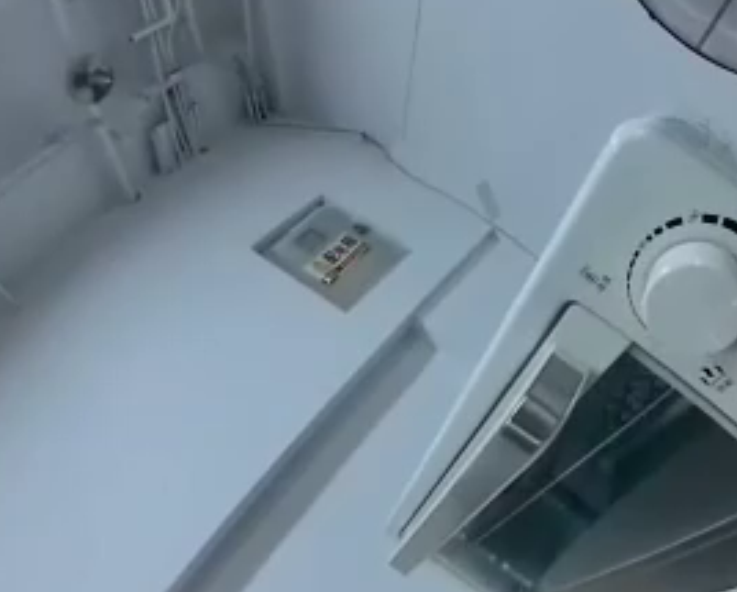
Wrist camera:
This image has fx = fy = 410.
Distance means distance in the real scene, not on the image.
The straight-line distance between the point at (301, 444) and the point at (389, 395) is 0.39 metres.
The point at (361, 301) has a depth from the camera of 1.65 metres.
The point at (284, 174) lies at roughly 2.13 metres from the camera.
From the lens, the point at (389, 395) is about 1.52 metres away.
